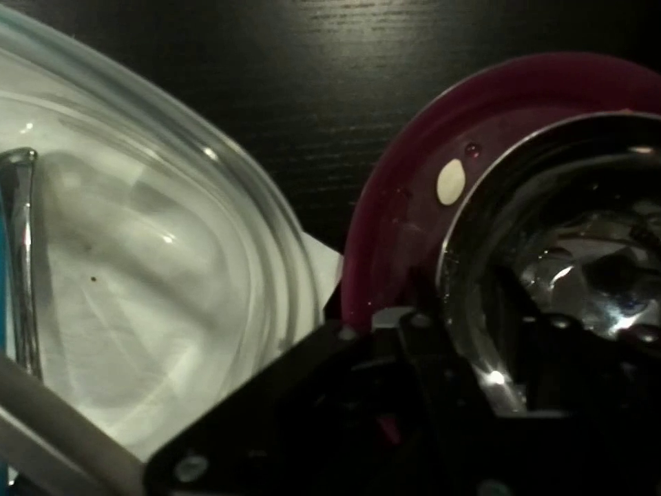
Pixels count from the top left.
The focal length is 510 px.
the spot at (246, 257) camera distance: 205 mm
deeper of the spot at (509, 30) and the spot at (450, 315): The spot at (509, 30)
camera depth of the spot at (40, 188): 198 mm
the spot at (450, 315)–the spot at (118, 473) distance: 105 mm
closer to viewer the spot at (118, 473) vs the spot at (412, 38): The spot at (118, 473)
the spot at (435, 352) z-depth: 110 mm
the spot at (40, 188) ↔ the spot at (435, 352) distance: 164 mm
